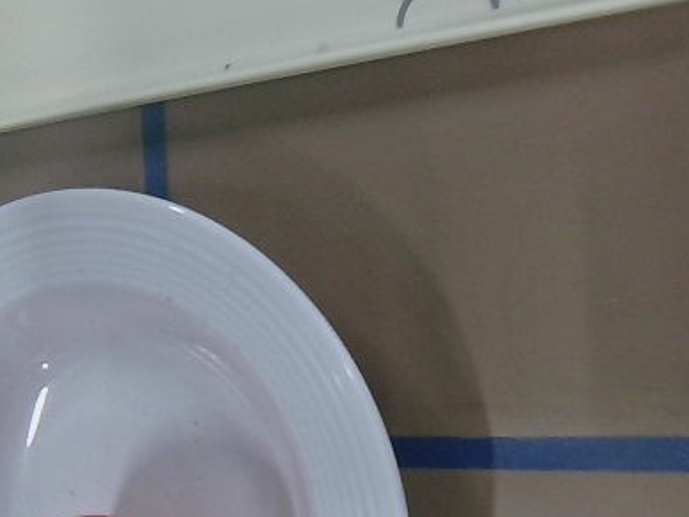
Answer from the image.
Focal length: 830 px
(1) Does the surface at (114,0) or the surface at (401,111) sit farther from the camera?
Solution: surface at (114,0)
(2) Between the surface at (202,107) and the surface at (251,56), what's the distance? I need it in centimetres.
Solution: 2.6
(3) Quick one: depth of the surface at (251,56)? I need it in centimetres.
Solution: 27.8
